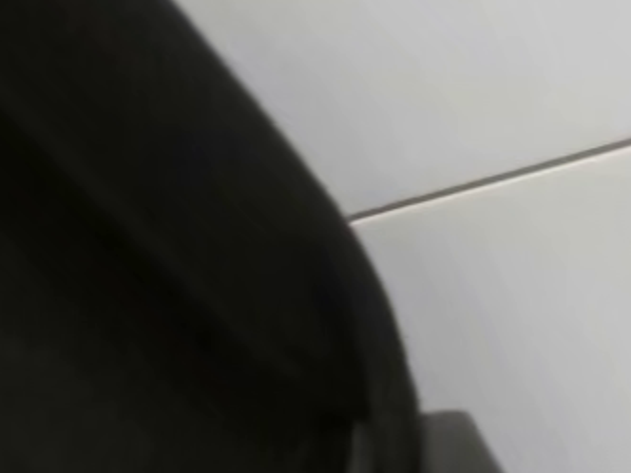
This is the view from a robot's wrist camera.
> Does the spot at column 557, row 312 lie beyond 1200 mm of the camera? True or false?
false
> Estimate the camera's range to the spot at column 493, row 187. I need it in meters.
I'd say 0.510 m.
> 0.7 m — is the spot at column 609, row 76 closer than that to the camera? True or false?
true
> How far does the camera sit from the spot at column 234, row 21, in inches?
Roughly 20.0 in.
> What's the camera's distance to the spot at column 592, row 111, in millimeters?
The depth is 462 mm.
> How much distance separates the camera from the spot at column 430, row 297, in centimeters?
55.8 cm from the camera.
